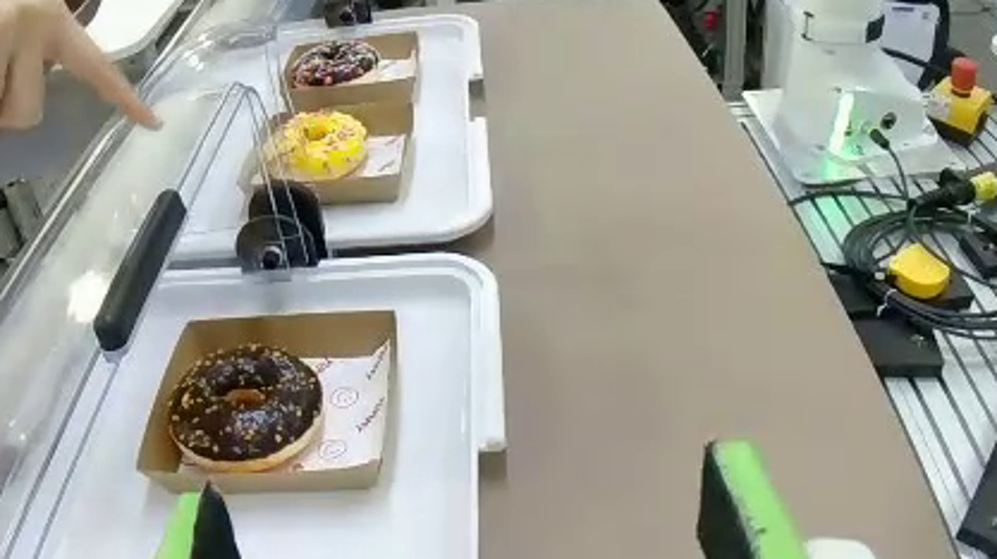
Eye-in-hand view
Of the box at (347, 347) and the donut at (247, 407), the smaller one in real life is the donut.
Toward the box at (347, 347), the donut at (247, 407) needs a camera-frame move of 0.057 m right, 0.028 m up and 0.058 m forward.
